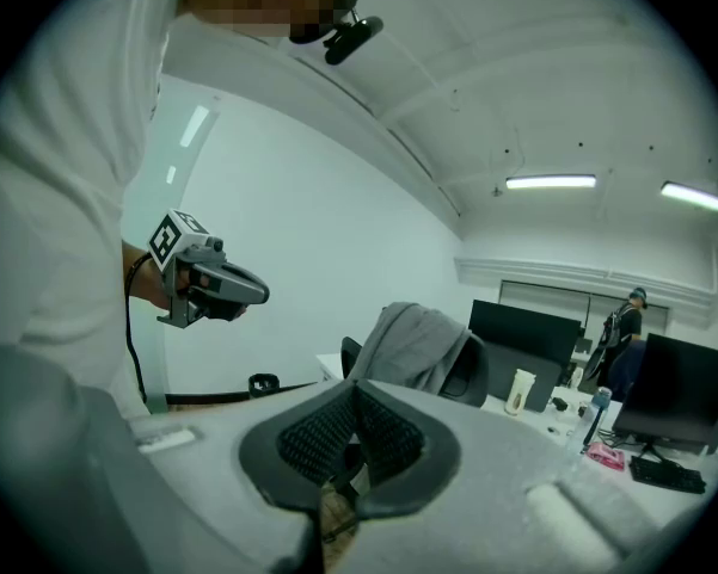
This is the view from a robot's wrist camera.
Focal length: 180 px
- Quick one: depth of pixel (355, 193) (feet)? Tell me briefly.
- Around 6 ft.
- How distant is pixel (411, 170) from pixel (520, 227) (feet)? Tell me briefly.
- roughly 9 ft
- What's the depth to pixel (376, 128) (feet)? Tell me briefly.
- 7 ft or so.
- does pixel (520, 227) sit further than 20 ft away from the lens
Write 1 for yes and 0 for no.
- 0
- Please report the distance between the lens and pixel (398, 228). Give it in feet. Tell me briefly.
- It's 8 ft away.
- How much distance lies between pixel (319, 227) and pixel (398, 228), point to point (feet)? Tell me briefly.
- Roughly 4 ft.
